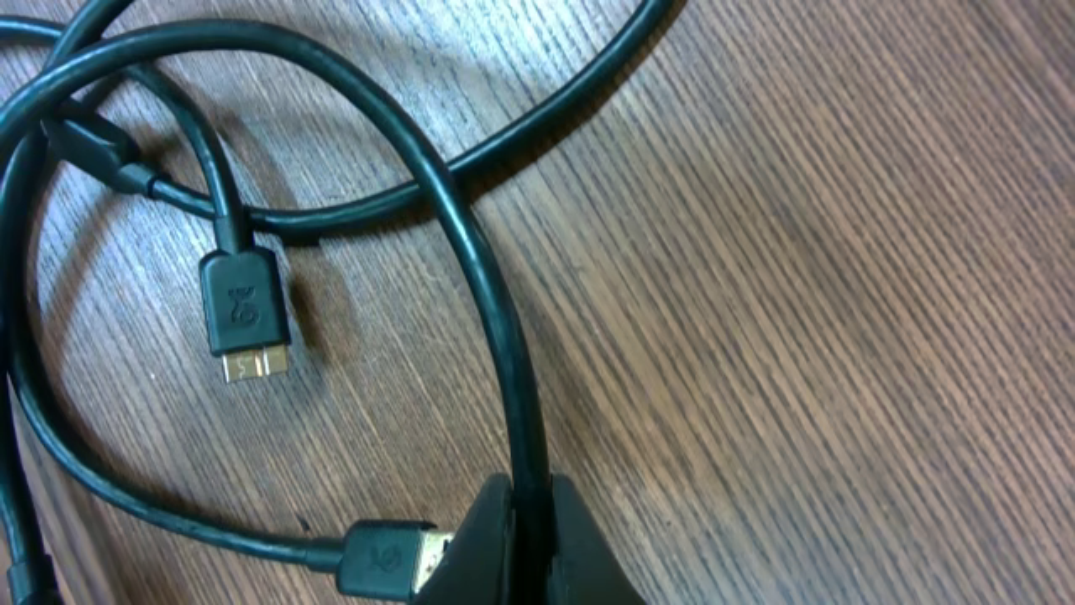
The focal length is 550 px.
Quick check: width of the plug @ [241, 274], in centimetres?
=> I'd say 1.6 centimetres.
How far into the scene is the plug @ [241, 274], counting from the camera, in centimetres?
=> It's roughly 11.4 centimetres from the lens.
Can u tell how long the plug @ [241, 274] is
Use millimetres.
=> Around 27 millimetres long.
